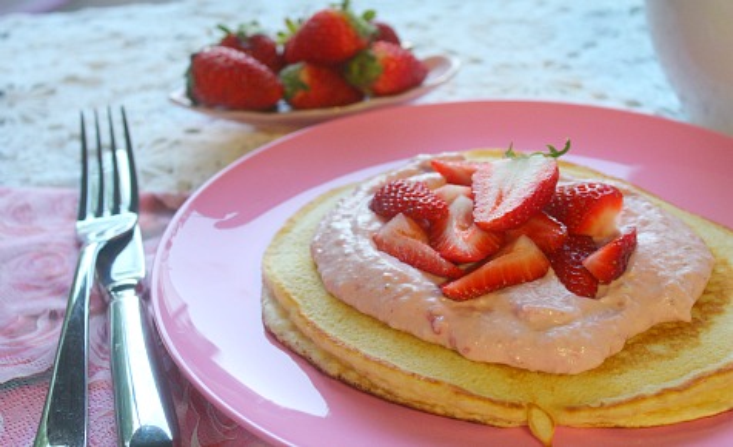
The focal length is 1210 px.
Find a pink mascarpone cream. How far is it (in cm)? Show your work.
Position in the image: (518, 307)
Endpoints: (321, 276), (693, 301)
Size in the image = sqrt((693 - 321)^2 + (301 - 276)^2) = 373 px
True size: about 10.3 cm
Depth = focal length * true size / size in the image = 1210 * 10.3 / 373 = 33.4 cm
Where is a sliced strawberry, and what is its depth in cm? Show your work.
Position in the image: (501, 272)
Endpoints: (445, 295), (544, 255)
Size in the image = sqrt((544 - 445)^2 + (295 - 255)^2) = 107 px
True size: about 3.0 cm
Depth = focal length * true size / size in the image = 1210 * 3.0 / 107 = 33.9 cm
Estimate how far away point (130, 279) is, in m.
0.38
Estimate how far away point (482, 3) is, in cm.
65.0
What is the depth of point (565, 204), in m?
0.36
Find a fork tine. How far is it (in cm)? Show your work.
Position in the image: (83, 173)
Endpoints: (83, 113), (83, 218)
Size in the image = 218 - 113 = 105 px
True size: about 3.6 cm
Depth = focal length * true size / size in the image = 1210 * 3.6 / 105 = 41.5 cm
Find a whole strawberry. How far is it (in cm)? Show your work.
Position in the image: (231, 80)
Endpoints: (188, 70), (282, 93)
Size in the image = sqrt((282 - 188)^2 + (93 - 70)^2) = 97 px
True size: about 3.8 cm
Depth = focal length * true size / size in the image = 1210 * 3.8 / 97 = 47.4 cm
